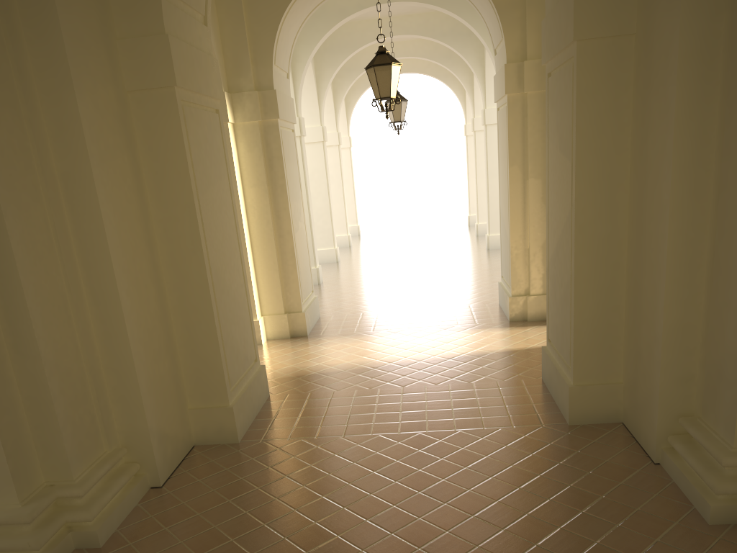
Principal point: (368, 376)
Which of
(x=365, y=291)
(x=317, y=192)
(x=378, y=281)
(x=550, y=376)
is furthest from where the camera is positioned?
(x=317, y=192)

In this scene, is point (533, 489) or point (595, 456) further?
point (595, 456)

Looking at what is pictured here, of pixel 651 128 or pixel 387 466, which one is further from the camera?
pixel 387 466

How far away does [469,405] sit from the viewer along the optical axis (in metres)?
7.27

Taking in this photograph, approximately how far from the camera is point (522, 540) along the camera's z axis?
4.65 m

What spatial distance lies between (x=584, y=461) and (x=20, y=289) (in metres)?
4.88

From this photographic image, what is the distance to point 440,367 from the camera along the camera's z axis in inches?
343

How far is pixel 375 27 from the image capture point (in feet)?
57.8

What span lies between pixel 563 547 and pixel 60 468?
157 inches

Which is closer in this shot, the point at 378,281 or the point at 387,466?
the point at 387,466

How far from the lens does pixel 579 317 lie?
244 inches

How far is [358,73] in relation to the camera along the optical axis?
21489mm

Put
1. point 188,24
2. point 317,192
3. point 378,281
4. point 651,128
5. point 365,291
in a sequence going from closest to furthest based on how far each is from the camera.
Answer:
point 651,128 < point 188,24 < point 365,291 < point 378,281 < point 317,192

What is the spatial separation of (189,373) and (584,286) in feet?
13.5

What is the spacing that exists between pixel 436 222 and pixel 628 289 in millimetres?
24145

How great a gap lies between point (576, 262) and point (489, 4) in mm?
5783

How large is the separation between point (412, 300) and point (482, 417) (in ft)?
21.6

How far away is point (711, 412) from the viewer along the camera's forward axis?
196 inches

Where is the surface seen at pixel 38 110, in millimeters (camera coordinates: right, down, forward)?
(-2588, -2089, 4942)

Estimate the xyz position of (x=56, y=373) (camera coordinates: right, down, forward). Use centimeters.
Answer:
(-249, -3, 502)

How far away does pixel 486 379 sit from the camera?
317 inches

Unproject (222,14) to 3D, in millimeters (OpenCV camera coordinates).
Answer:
(-2216, -5479, 9536)

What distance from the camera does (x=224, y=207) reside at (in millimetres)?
7049
